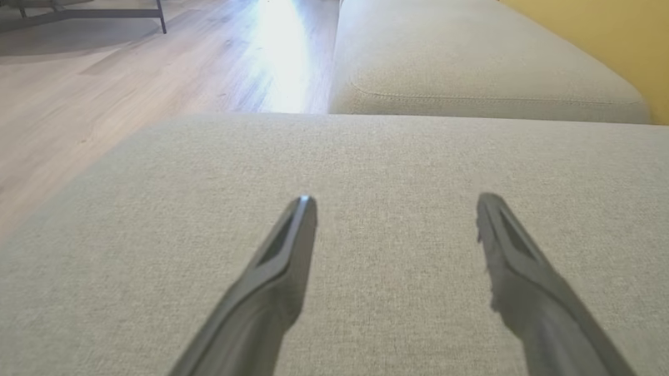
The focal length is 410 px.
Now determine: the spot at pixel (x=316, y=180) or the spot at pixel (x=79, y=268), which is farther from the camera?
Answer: spot at pixel (x=316, y=180)
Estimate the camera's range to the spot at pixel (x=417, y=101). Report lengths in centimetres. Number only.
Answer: 63.5
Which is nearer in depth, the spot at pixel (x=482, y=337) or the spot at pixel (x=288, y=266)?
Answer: spot at pixel (x=288, y=266)
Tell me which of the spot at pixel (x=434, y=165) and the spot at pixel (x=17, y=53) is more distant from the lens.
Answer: spot at pixel (x=17, y=53)
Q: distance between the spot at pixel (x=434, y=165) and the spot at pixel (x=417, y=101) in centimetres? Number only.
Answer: 30.0
